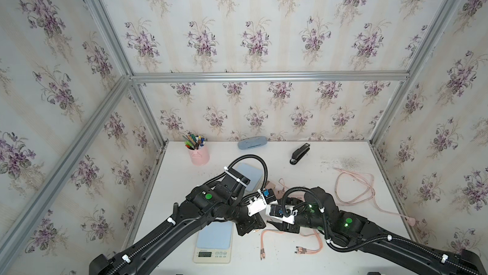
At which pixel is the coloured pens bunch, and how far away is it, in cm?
(194, 142), 107.3 cm
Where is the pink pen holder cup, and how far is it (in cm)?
(201, 156), 105.5 cm
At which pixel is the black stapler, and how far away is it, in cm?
(297, 154), 110.4 cm
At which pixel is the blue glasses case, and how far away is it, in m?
(252, 142), 1.181 m
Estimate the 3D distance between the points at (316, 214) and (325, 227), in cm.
3.9
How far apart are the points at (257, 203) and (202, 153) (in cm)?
52.2
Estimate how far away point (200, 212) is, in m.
0.48
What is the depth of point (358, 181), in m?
1.06
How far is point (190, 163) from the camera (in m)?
1.12
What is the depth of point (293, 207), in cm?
59.4
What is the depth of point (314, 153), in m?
1.18
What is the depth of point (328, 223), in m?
0.57
